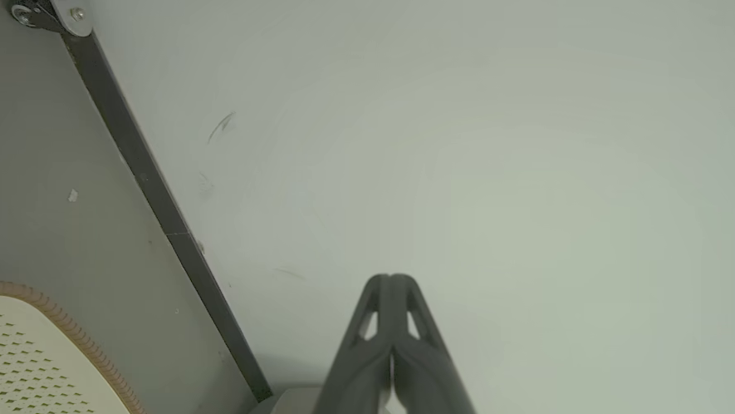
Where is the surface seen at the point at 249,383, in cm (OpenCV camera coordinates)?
(-24.6, 37.1, 85.3)

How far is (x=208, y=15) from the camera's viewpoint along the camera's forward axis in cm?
51.8

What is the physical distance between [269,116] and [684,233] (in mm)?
603

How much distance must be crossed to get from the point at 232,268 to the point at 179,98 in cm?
28.8

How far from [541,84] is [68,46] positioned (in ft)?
1.990

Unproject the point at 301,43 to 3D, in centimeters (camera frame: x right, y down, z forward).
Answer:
(-7.9, -19.8, 51.5)

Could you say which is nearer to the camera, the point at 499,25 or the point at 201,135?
the point at 499,25

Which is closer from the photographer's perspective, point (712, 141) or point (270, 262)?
point (712, 141)

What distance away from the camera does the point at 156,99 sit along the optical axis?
0.582 m

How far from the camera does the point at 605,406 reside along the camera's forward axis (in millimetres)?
725

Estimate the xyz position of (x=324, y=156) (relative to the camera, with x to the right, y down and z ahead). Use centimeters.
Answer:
(-5.9, -6.9, 58.3)

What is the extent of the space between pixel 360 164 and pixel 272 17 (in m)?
0.209

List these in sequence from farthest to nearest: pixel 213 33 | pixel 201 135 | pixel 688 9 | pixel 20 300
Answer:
1. pixel 201 135
2. pixel 213 33
3. pixel 688 9
4. pixel 20 300

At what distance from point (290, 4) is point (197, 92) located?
0.176 m

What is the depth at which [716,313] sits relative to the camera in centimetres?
59.1

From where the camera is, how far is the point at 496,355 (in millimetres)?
708

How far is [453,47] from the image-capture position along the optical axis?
0.488 m

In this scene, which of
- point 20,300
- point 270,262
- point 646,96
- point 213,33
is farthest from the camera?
point 270,262

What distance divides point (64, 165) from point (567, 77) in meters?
0.631

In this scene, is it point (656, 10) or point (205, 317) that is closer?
point (656, 10)

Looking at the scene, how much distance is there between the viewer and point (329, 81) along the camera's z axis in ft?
1.743

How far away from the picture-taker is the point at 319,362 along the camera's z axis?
2.594 feet

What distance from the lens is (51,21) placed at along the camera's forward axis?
0.496m
